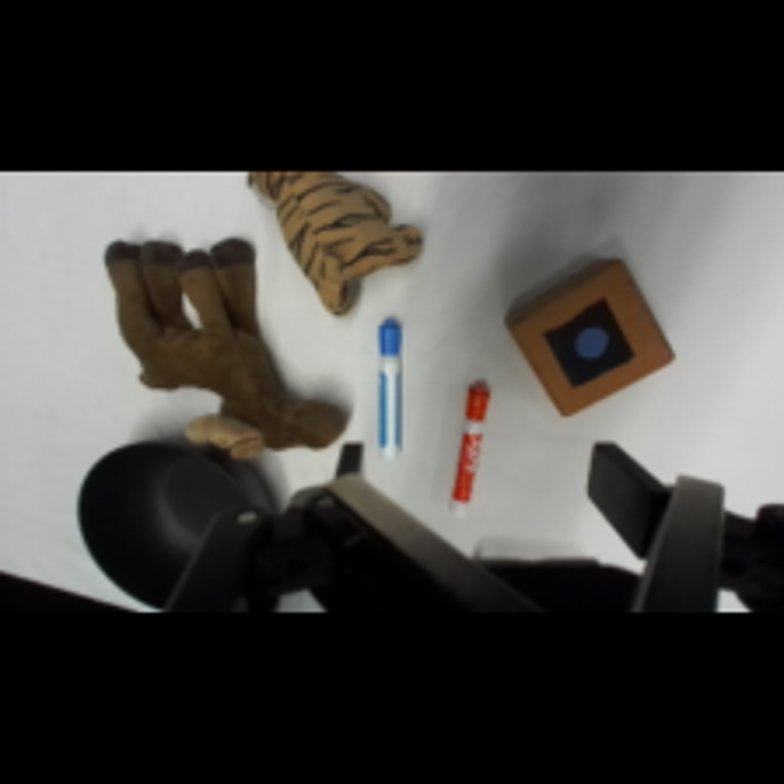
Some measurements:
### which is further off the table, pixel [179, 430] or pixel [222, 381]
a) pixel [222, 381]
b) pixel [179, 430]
a)

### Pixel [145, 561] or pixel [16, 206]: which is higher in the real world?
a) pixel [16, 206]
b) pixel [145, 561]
b)

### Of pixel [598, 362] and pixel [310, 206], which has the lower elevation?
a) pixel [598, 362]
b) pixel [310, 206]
a)

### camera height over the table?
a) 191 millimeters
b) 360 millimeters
b)

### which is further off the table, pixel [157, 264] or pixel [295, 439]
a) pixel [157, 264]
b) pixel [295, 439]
b)

